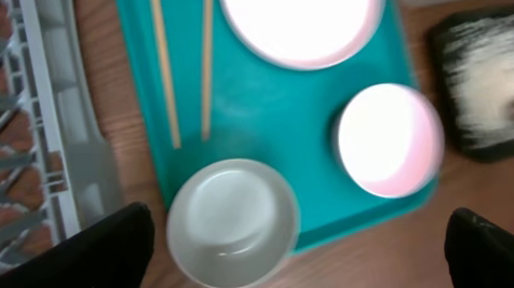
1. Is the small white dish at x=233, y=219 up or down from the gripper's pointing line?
Down
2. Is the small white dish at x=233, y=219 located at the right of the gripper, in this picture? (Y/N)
N
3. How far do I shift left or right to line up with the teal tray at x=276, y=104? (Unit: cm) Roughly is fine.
Left 3cm
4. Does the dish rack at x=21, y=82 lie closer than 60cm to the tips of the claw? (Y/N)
Y
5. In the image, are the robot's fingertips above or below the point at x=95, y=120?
Below
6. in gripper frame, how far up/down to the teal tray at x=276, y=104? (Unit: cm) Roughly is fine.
Down 11cm
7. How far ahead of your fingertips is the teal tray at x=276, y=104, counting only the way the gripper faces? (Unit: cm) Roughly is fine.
28cm
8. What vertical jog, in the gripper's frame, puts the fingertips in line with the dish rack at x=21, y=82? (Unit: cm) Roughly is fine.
Down 6cm
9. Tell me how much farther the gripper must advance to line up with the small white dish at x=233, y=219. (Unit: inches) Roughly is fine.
8in
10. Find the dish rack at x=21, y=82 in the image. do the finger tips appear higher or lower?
Lower
